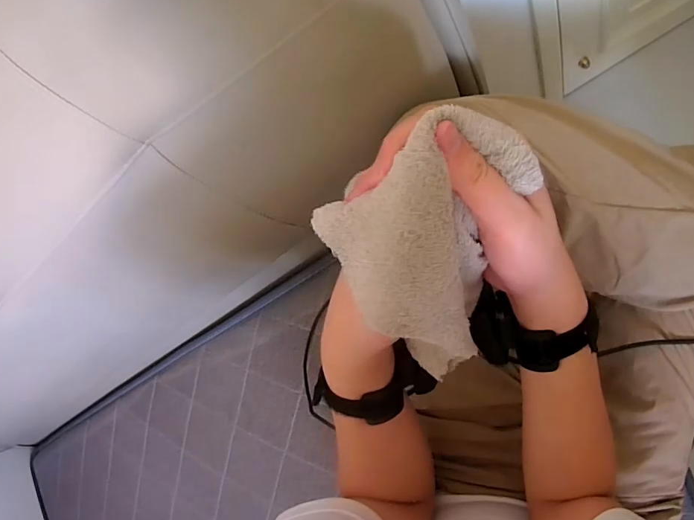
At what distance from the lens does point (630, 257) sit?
34.6cm

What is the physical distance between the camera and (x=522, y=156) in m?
0.205

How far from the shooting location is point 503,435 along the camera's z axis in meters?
0.419

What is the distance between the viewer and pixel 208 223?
0.469 metres

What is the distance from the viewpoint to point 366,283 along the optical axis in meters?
0.222

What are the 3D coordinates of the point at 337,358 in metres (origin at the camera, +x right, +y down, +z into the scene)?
(-0.006, 0.063, 0.287)

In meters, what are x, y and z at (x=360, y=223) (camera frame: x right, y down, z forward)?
(0.006, -0.018, 0.222)

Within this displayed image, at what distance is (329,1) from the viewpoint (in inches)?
11.82

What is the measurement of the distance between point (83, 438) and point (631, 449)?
1057 mm

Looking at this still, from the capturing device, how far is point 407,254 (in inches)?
8.10

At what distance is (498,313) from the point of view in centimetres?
31.3

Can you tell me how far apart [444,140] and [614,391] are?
0.369 metres

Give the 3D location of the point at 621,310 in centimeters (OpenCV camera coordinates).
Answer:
(28.6, 5.5, 41.4)

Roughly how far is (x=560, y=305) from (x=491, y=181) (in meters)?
0.098

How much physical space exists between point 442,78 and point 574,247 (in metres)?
0.221

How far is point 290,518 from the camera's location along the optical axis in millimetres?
366
